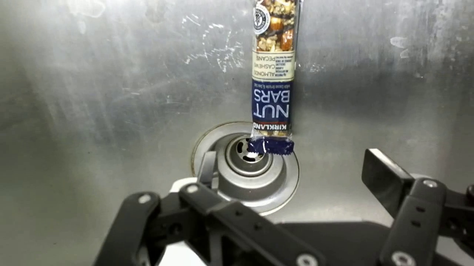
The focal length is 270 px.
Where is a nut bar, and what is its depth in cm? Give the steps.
Position in the image: (274, 92)
Edges: (251, 76), (294, 77)
Size in the image = √((294 − 251)² + (77 − 76)²) = 43 px
Real size ≈ 3.4 cm
Distance = focal length × real size ÷ size in the image = 270 × 3.4 ÷ 43 = 21.3 cm
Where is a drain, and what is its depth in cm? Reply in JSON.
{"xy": [249, 170], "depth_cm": 31.5}
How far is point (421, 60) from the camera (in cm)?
21.1
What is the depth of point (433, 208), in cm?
9.0
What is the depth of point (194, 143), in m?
0.281
